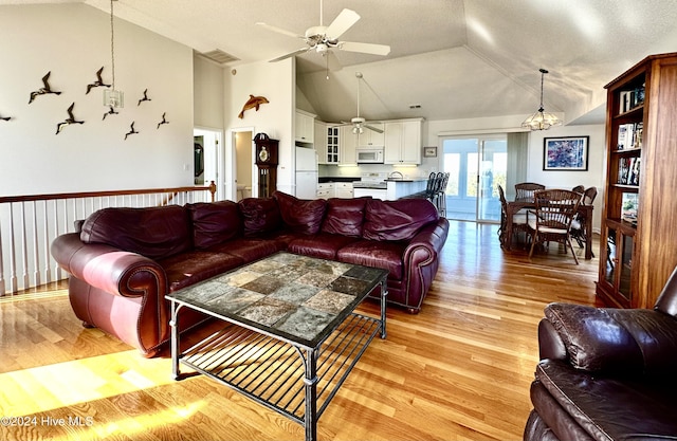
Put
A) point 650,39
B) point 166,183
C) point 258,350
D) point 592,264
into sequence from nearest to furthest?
point 258,350, point 650,39, point 592,264, point 166,183

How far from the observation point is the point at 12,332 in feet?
8.04

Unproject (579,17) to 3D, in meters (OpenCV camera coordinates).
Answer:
(2.28, -1.92, 3.14)

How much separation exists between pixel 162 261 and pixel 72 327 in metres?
0.80

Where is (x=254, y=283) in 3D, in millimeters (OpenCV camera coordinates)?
(-541, 408, 2129)

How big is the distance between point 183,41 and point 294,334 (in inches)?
224

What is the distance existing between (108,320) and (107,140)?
3.34 meters

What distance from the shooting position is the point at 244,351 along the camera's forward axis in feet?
7.29

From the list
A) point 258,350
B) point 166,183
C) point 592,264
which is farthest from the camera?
point 166,183

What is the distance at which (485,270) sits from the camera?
419 centimetres

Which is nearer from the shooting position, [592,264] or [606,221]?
[606,221]

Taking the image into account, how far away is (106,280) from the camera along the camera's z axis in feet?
6.61

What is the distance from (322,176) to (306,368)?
315 inches

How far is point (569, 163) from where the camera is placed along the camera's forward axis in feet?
23.1

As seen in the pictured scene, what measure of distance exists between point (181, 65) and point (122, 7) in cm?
120

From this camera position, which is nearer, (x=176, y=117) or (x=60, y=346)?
(x=60, y=346)

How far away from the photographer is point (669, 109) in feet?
7.77

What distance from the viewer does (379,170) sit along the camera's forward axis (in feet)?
29.0

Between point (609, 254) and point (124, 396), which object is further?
point (609, 254)

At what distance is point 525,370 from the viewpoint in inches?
82.0

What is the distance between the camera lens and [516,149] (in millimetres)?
7500

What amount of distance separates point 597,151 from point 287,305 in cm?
770

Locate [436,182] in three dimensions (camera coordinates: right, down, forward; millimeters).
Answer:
(2022, -787, 6840)
